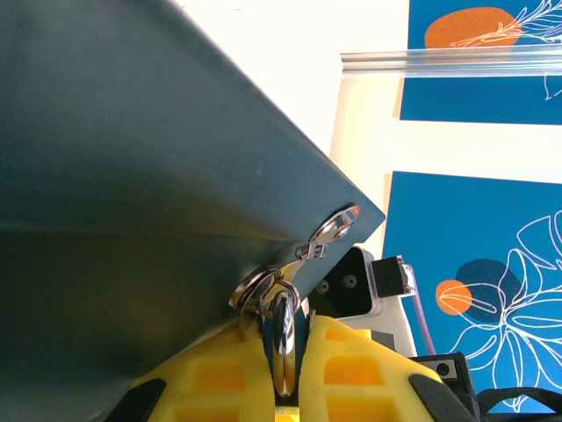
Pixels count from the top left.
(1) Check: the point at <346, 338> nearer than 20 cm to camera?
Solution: yep
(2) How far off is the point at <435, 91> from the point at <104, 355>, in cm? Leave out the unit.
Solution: 78.7
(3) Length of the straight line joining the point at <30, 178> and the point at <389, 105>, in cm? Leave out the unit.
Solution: 77.1
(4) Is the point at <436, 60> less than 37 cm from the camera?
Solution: nope
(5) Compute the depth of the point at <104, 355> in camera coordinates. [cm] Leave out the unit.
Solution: 6.4
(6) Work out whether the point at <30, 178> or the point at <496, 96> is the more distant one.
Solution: point at <496, 96>
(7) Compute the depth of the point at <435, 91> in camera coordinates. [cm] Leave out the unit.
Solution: 71.3
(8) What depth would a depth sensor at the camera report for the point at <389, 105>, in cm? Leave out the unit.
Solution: 73.2
